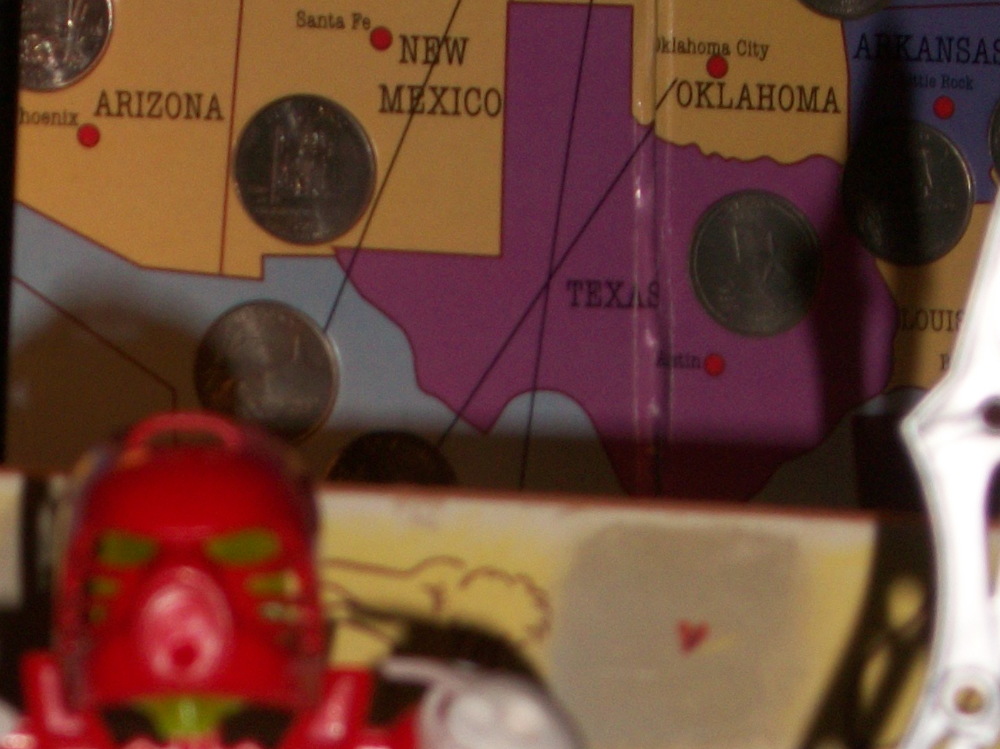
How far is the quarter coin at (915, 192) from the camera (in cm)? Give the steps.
Edge pixels: (907, 119), (907, 266)
Actual span ≈ 2.4 cm
Span in pixels = 266 - 119 = 147 px
Focal length ≈ 6320 px
Depth = focal length × actual span / span in pixels = 6320 × 2.4 / 147 = 103.2 cm
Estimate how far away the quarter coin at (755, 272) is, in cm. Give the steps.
Edge pixels: (758, 189), (758, 338)
Actual span ≈ 2.4 cm
Span in pixels = 338 - 189 = 149 px
Depth = focal length × actual span / span in pixels = 6320 × 2.4 / 149 = 101.8 cm
